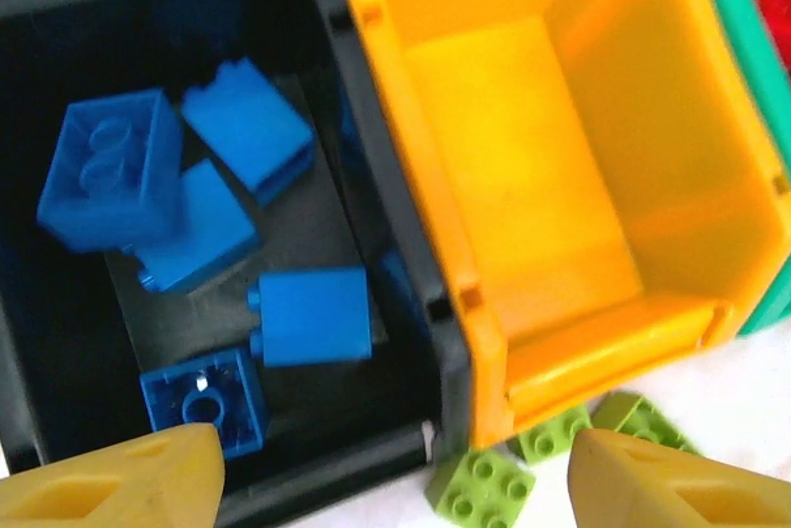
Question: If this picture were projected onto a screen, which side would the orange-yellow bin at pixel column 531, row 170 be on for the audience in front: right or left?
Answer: Right

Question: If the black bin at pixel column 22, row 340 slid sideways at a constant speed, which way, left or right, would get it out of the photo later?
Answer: Right

